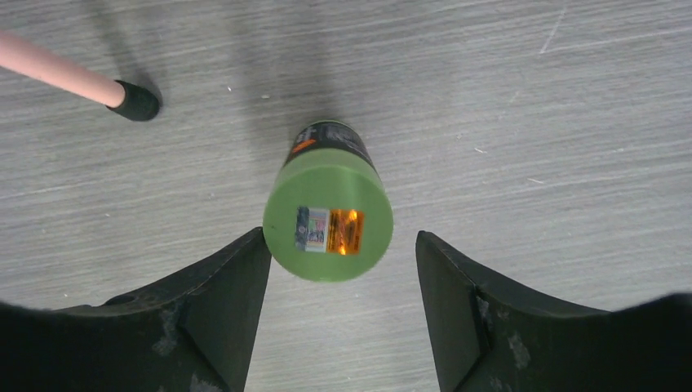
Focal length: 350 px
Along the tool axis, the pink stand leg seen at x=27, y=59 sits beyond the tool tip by 5 centimeters.
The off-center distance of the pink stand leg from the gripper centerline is 13 centimeters to the left.
